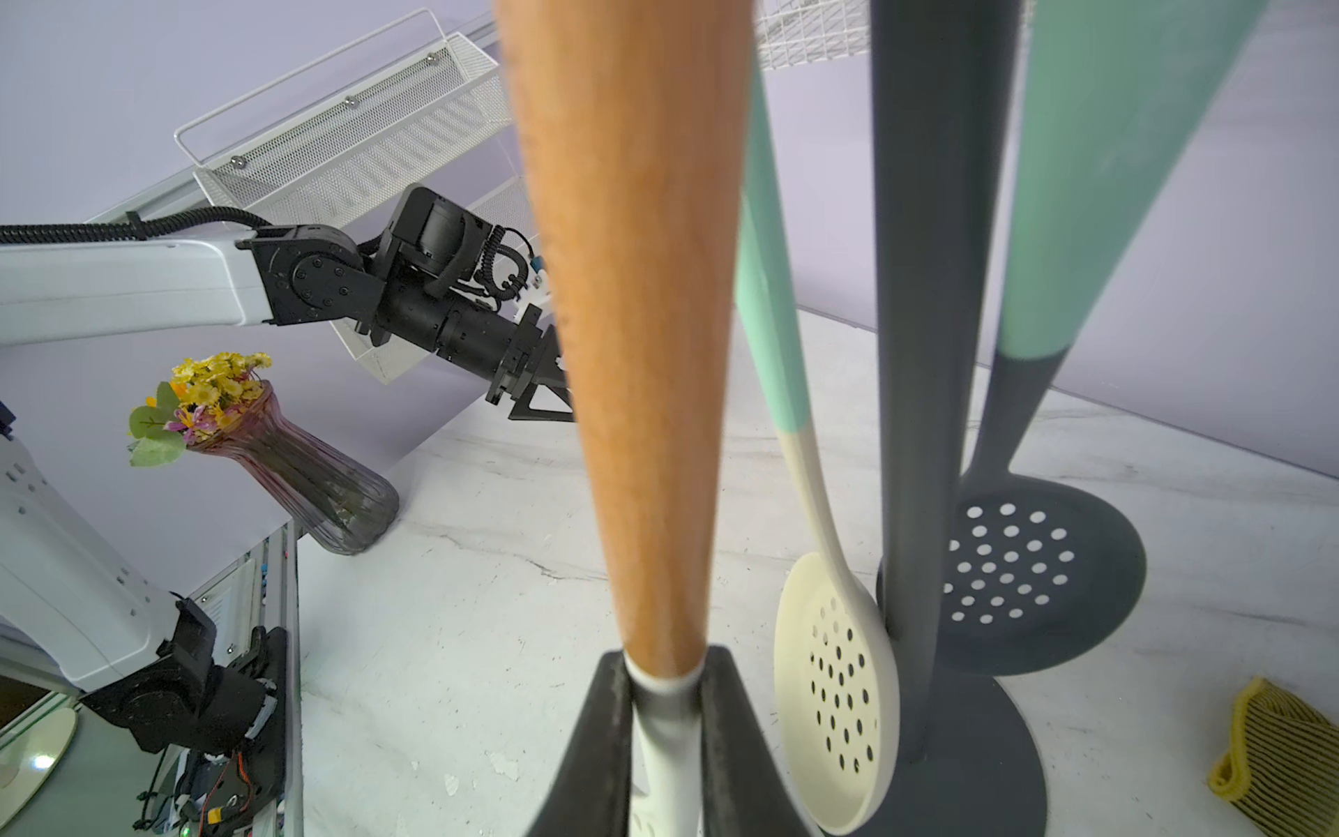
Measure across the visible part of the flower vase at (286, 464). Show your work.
Actual span ≈ 20.5 cm
Edges: (236, 422), (376, 539)
Span in pixels = √((376 - 236)² + (539 - 422)²) = 182 px
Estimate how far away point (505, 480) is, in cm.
61.1
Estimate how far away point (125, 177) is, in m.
0.511
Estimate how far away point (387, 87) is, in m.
0.586
